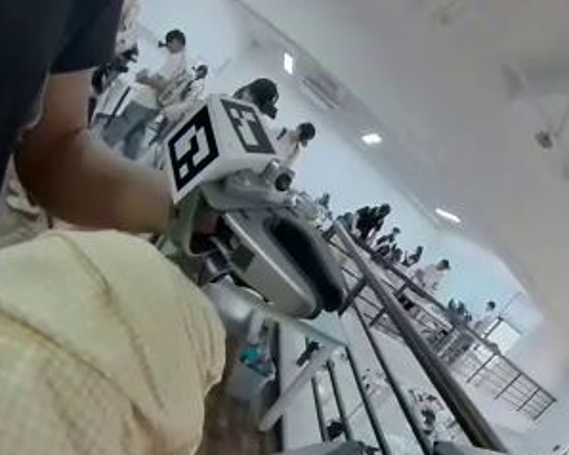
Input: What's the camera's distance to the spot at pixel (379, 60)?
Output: 3.01 metres
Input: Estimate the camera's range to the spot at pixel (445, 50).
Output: 2.79 metres
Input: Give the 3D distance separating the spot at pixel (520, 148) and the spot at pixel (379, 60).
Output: 2.15 metres
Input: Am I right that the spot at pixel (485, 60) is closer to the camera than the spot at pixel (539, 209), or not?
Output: Yes
